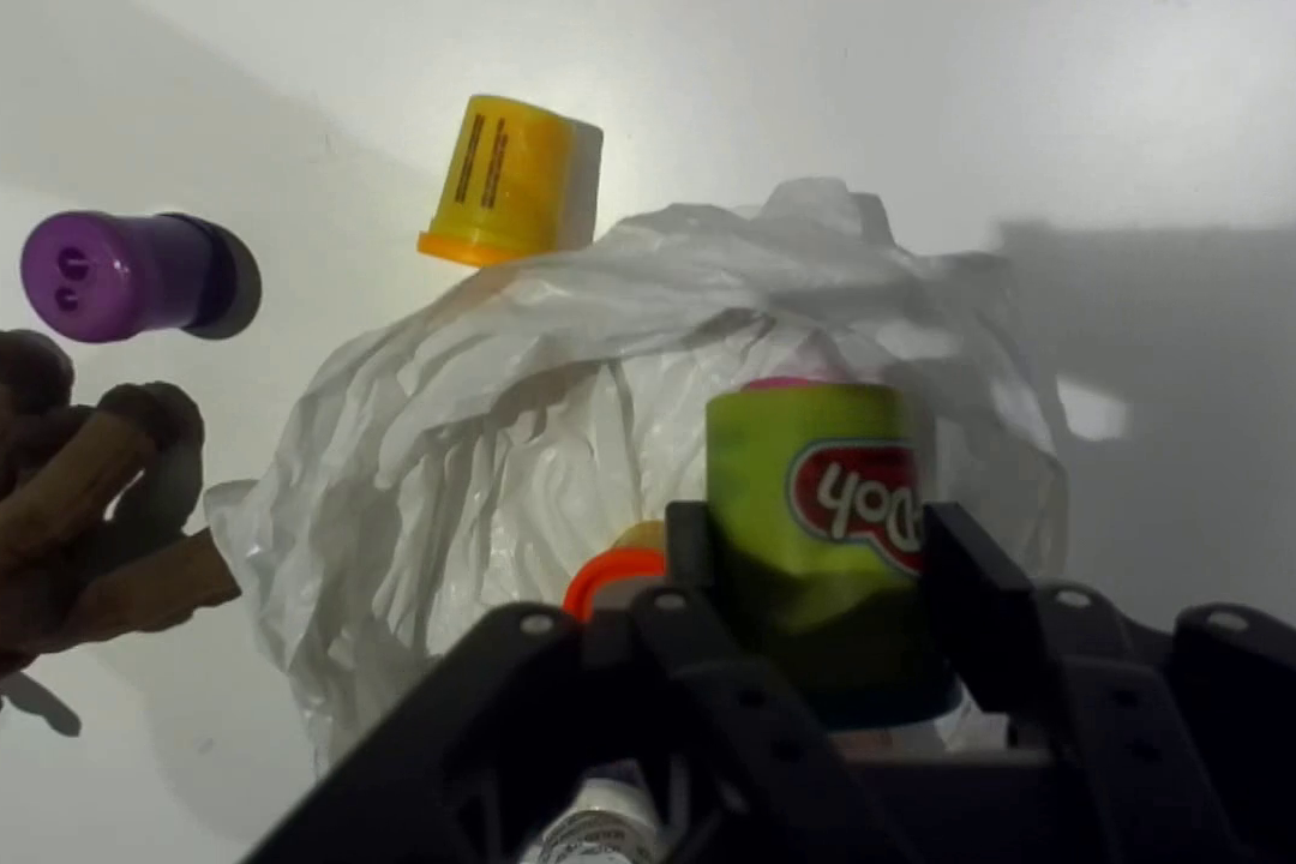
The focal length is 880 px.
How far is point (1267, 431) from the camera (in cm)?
31.2
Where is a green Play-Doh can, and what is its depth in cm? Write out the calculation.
Pixel: (805, 463)
Endpoints: (792, 381), (851, 727)
Apparent size = √((851 − 792)² + (727 − 381)²) = 351 px
True size ≈ 6.0 cm
Distance = focal length × true size / apparent size = 880 × 6.0 / 351 = 15.0 cm
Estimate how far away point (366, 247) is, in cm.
34.1
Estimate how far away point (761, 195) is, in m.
0.32
